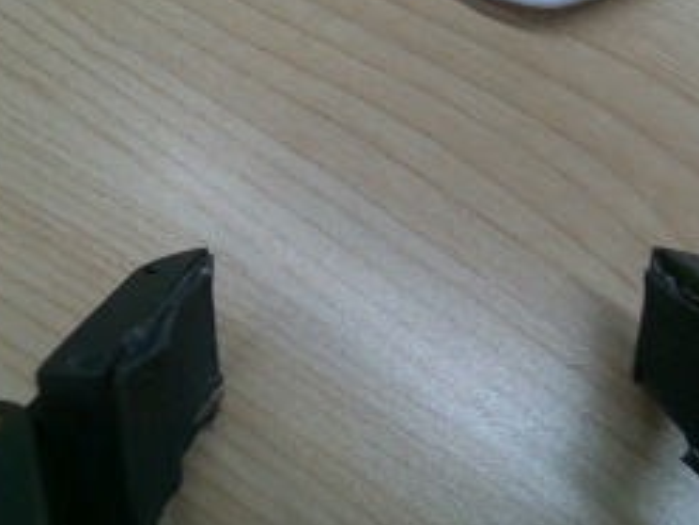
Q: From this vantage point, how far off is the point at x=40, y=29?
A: Estimated at 14.2 centimeters.
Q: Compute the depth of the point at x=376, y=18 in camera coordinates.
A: Somewhere near 13.9 centimeters.
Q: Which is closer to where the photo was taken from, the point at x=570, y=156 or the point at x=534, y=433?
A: The point at x=534, y=433.
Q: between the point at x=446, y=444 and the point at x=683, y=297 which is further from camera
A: Looks like the point at x=446, y=444.
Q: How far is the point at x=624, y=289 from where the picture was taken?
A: Roughly 11.0 centimeters from the viewpoint.
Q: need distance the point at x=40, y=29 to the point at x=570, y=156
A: I get 12.1 centimeters.
